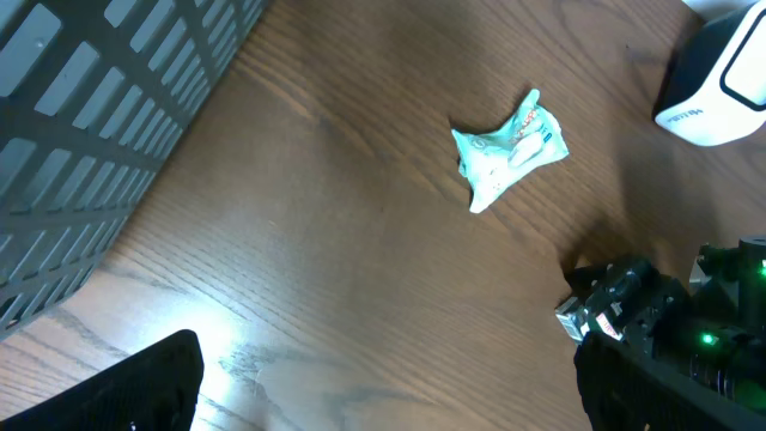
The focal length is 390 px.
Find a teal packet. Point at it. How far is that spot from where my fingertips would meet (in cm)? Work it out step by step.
Where the fingertips would meet: pixel (382, 354), depth ~ 9.5 cm
Teal packet: pixel (500, 155), depth ~ 35.1 cm
Forward = object depth - fingertip depth = 35.1 - 9.5 = 25.6 cm
Right of the fingertips ~ 10.4 cm
Down from the fingertips ~ -9.0 cm
Distance = sqrt(forward**2 + right**2 + down**2) = sqrt(25.6**2 + 10.4**2 + (-9.0)**2) = 29.1 cm
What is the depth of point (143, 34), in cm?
17.0
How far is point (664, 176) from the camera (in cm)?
44.3
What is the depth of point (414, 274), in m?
0.372
